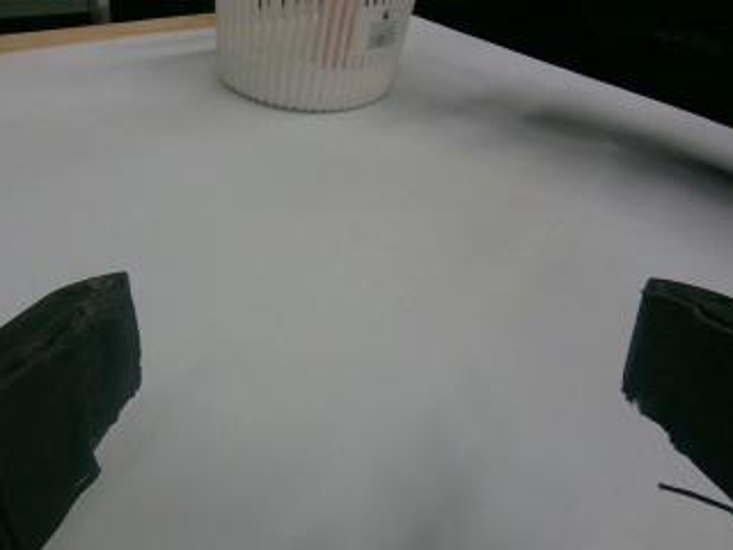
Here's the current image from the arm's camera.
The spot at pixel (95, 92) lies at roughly 324 millimeters from the camera.
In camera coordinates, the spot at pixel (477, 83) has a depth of 489 millimeters.
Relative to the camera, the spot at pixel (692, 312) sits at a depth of 78 millimeters.
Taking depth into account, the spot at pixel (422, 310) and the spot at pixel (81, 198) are 174 millimeters apart.
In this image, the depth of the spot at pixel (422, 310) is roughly 224 millimeters.
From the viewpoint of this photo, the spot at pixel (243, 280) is 215 millimeters away.
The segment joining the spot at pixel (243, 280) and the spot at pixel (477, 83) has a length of 369 millimeters.
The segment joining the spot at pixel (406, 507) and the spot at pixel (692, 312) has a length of 107 millimeters.
